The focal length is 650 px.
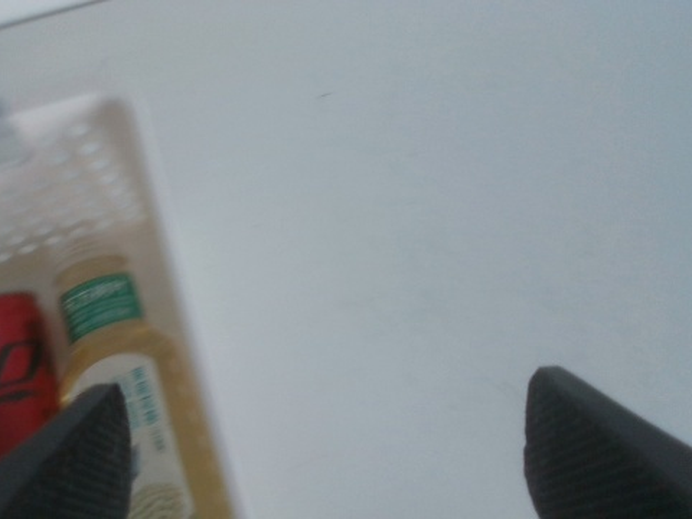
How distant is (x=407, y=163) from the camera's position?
45.1 centimetres

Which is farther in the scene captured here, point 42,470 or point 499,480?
point 499,480

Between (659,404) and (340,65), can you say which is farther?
(340,65)

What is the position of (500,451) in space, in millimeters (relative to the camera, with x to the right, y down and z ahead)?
(92, 114, 395)

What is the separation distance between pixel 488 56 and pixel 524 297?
180 millimetres

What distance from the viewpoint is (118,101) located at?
0.300m

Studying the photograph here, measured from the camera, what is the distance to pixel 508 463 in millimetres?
393

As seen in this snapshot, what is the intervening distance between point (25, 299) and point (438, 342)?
244 mm

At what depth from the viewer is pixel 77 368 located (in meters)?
0.309

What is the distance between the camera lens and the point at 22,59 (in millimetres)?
458

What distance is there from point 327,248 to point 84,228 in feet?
0.499

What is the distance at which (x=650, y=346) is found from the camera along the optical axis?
41.8 centimetres

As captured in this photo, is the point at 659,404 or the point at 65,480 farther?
the point at 659,404

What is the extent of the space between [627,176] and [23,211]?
380 mm

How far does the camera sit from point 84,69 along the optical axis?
1.512ft

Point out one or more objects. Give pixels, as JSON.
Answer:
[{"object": "yellow tea bottle", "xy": [131, 394]}]

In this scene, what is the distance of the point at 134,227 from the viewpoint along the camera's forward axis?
1.337 feet

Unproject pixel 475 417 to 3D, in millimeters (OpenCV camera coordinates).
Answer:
(78, 95, 400)
